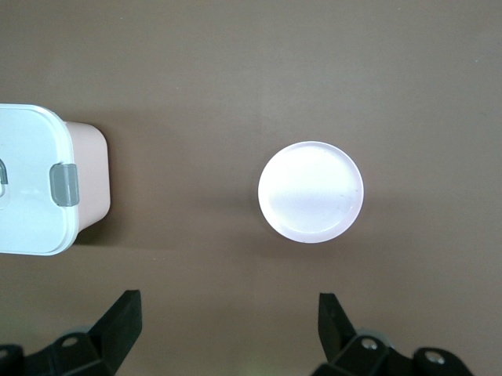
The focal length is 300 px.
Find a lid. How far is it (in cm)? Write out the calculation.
Location: (39, 191)
Opposite edges: (39, 106), (39, 254)
Size in the image = 254 − 106 = 148 px
Actual size ≈ 23.3 cm
Depth = focal length × actual size ÷ size in the image = 300 × 23.3 ÷ 148 = 47.2 cm
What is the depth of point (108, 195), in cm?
59.8
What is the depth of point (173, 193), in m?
0.60
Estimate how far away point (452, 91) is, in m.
0.50
